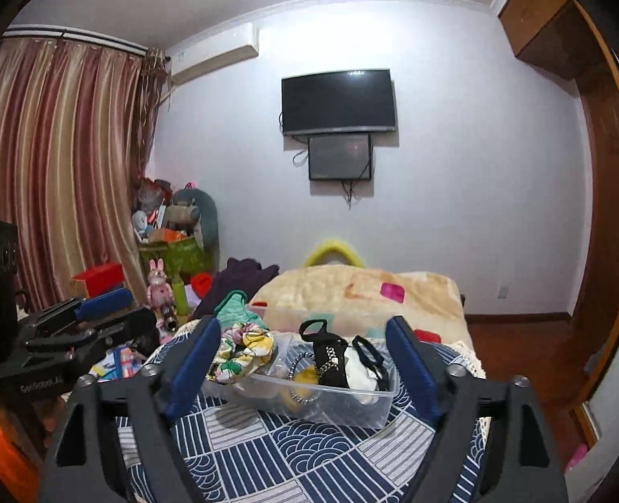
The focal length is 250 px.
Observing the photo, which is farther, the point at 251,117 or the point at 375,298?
the point at 251,117

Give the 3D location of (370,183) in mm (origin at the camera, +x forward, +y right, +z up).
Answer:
(1507, 386, 433)

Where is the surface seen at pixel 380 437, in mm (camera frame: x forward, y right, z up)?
(212, 81, -206)

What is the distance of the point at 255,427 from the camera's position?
24.2cm

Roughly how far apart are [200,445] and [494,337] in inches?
72.74

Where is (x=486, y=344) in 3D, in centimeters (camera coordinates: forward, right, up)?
(127.2, 119.4, -61.3)

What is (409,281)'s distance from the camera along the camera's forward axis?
84.4 centimetres

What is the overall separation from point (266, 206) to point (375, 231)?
771 mm

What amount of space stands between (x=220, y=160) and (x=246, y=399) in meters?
1.820

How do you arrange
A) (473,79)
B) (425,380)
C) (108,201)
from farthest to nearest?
(108,201)
(473,79)
(425,380)

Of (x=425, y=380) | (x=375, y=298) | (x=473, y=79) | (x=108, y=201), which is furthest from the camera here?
(x=108, y=201)

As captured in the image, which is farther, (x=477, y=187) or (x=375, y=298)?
(x=477, y=187)

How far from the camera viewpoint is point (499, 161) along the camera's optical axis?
3.964 ft

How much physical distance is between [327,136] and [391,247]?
81.3 cm

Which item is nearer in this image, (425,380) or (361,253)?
(425,380)

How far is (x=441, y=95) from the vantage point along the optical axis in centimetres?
121.4

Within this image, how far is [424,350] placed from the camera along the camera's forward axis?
9.0cm

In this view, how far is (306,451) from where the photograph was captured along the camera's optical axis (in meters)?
0.206

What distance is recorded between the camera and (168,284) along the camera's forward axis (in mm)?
1076

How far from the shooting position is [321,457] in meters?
0.197

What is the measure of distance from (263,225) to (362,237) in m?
0.703

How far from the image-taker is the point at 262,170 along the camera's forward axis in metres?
1.676

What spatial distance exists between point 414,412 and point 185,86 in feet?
8.189
